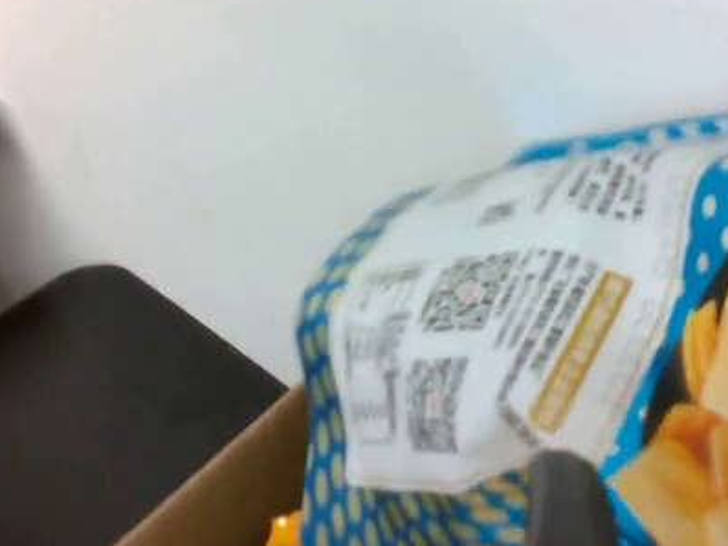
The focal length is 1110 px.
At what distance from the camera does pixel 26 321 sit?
0.558m

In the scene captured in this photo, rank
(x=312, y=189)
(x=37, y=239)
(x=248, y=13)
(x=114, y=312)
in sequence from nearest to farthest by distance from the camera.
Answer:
1. (x=248, y=13)
2. (x=312, y=189)
3. (x=114, y=312)
4. (x=37, y=239)

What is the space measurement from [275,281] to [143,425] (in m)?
0.097

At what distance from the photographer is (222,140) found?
0.421 metres

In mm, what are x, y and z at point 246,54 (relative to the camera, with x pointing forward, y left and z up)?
(370, 39, 73)

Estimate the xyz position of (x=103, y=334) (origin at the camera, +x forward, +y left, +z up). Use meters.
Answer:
(0.546, 0.126, -0.030)

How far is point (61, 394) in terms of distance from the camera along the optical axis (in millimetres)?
523

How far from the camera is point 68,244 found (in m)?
0.603

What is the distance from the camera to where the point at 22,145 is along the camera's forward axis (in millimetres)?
558

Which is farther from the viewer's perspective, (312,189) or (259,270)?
(259,270)

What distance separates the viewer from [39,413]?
516mm

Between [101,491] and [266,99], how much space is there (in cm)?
20.0

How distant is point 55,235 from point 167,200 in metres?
0.141

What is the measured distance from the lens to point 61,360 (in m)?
0.537

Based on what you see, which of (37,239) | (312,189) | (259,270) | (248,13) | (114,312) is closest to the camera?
(248,13)

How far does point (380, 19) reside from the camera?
309mm

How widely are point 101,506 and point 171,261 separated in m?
0.118

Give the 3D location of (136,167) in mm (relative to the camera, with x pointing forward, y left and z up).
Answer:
(492, 100, 47)

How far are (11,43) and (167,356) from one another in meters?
0.159

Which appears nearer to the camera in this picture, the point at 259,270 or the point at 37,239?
the point at 259,270

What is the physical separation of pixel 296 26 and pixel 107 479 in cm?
23.8

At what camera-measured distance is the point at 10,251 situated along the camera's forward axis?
67.8 centimetres
